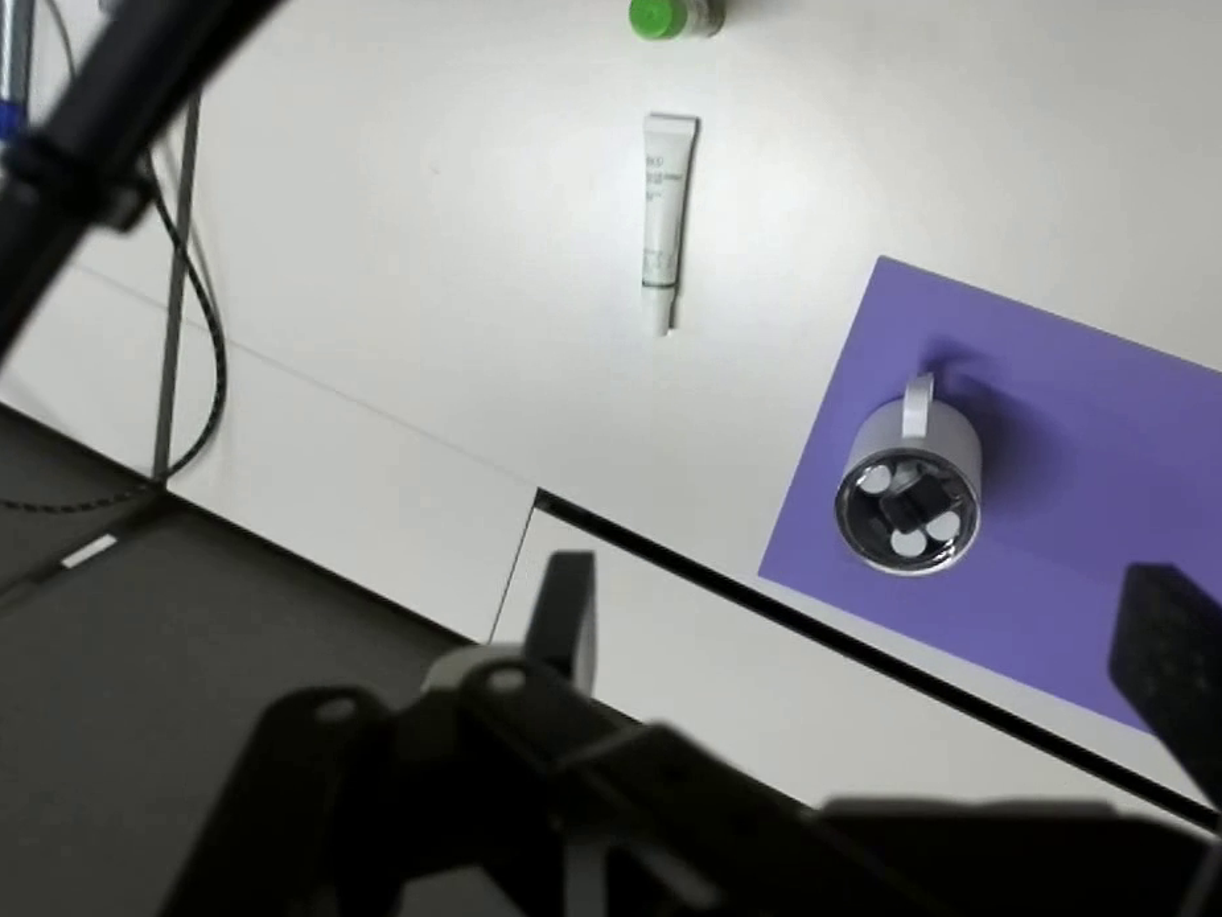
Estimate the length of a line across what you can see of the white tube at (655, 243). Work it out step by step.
Actual span ≈ 13.1 cm
Edge pixels: (647, 314), (672, 116)
Span in the image = √((672 - 647)² + (314 - 116)²) = 200 px
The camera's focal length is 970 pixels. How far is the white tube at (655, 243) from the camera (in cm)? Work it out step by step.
Distance from the camera = focal length × actual span / span in the image = 970 × 13.1 / 200 = 63.5 cm
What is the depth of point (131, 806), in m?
0.689
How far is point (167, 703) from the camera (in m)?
0.759
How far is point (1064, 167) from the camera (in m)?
0.568
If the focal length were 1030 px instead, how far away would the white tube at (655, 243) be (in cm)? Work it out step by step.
Distance from the camera = focal length × actual span / span in the image = 1030 × 13.1 / 200 = 67.5 cm
